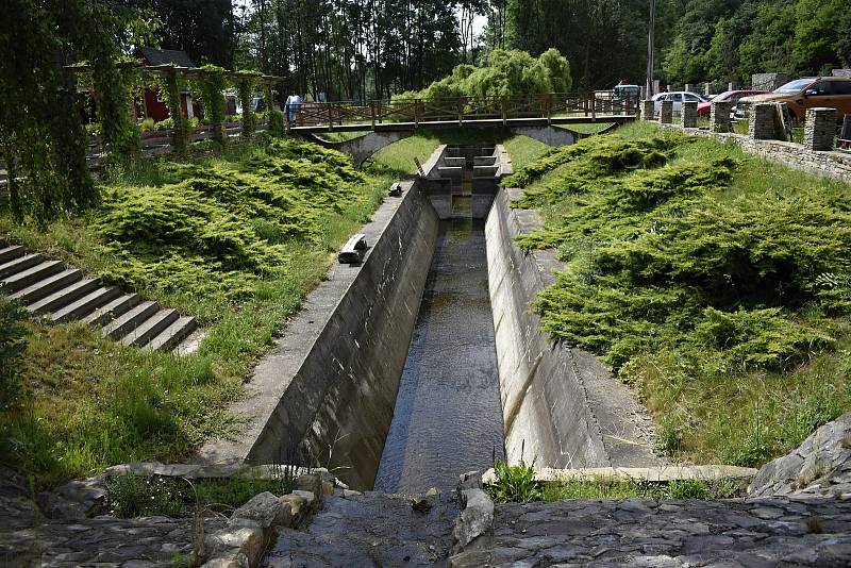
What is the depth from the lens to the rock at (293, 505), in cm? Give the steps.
Edges: (284, 495), (298, 515)
Real size parallel to the image plane ≈ 21.9 cm
Size in the image = √((298 - 284)² + (515 - 495)²) = 24 px
Focal length ≈ 680 px
Depth = focal length · real size / size in the image = 680 · 21.9 / 24 = 620.5 cm
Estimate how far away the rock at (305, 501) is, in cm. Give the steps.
Edges: (288, 496), (319, 500)
Real size parallel to the image plane ≈ 29.4 cm
Size in the image = √((319 - 288)² + (500 - 496)²) = 31 px
Depth = focal length · real size / size in the image = 680 · 29.4 / 31 = 644.9 cm
